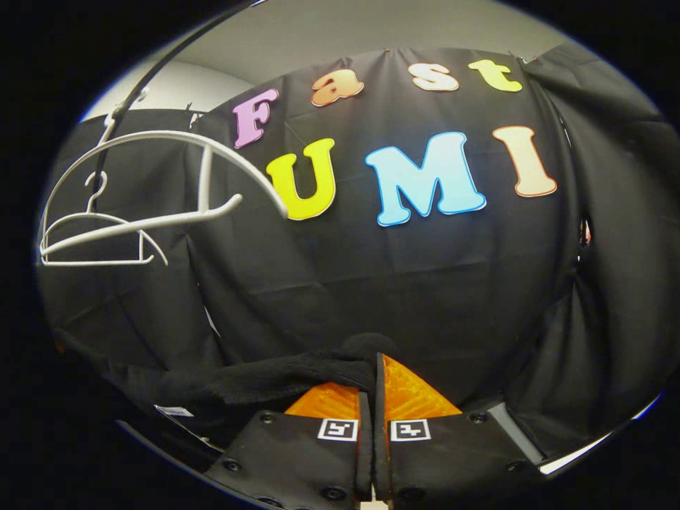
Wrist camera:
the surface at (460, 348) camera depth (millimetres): 632
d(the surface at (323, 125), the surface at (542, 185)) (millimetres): 831
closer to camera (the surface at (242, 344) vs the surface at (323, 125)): surface at (323, 125)
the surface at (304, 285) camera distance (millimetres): 774
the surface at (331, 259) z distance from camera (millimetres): 746
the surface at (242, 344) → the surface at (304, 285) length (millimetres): 474
